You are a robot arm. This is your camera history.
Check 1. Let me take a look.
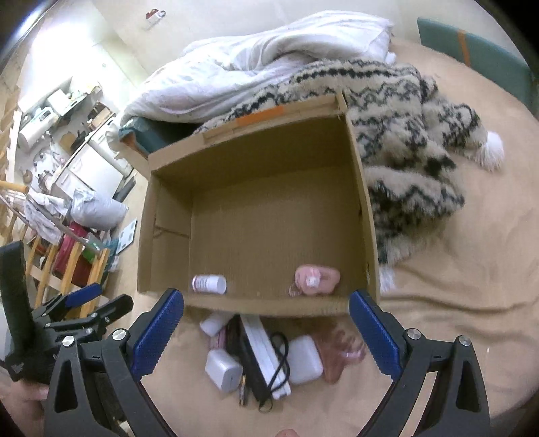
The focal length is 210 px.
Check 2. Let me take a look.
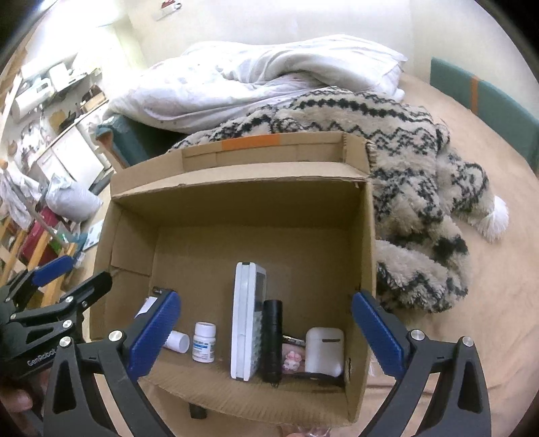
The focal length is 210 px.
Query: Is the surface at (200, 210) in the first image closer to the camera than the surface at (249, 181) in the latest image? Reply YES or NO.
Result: NO
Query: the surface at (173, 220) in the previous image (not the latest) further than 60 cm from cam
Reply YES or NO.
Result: NO
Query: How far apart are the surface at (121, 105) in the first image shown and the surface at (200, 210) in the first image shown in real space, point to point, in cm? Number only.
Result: 327.9
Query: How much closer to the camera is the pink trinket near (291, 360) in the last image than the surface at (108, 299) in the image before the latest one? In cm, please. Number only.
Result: 96.7
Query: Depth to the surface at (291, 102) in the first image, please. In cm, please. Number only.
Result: 34.8
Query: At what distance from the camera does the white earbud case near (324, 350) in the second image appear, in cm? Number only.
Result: 16.7
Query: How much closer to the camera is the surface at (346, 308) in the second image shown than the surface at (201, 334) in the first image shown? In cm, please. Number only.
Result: 6.6
